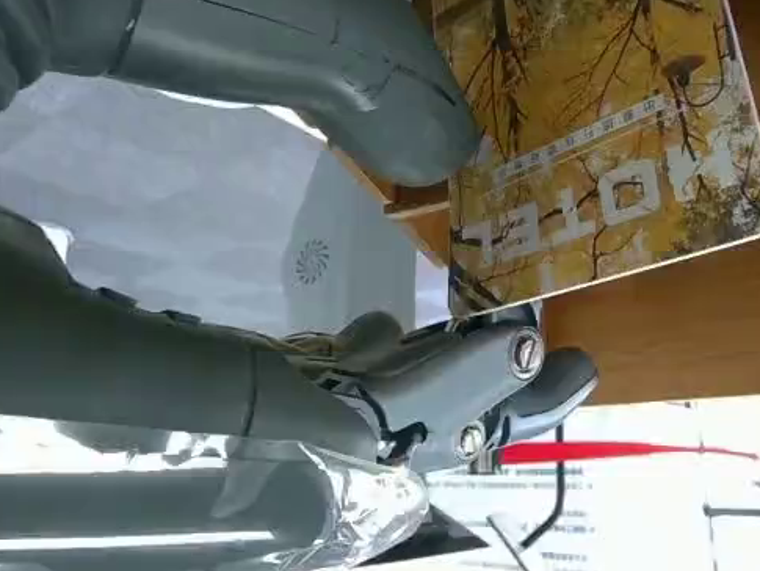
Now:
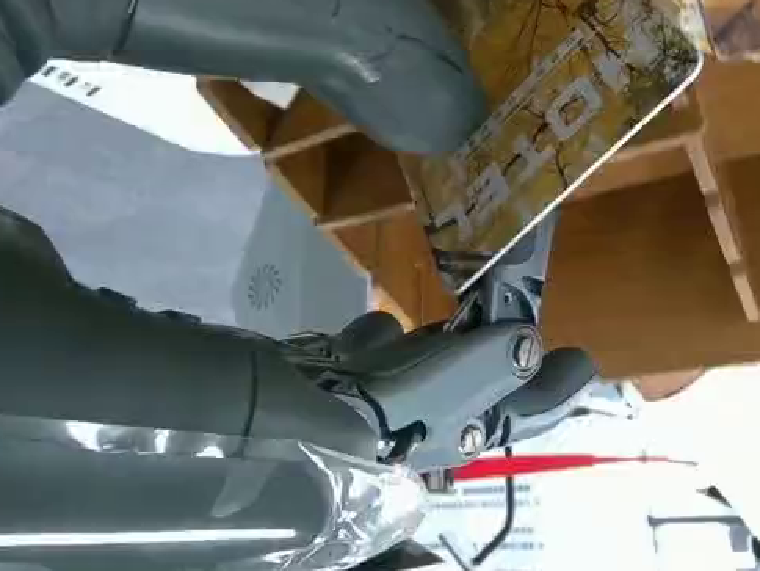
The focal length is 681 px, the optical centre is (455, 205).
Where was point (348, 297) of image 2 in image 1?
[396, 274]
